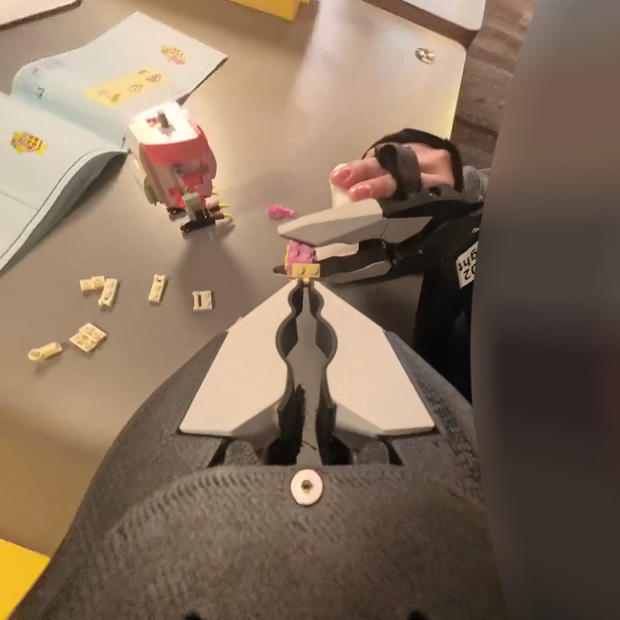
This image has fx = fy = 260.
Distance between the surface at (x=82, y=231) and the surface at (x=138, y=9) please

32.7 cm

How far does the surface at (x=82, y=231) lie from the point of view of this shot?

22.6 cm

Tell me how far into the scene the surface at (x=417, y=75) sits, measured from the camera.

38.1 cm

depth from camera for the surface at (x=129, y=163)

25.6 cm

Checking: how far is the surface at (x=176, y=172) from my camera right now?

18.8 cm

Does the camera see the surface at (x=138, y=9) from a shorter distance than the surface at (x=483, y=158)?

yes

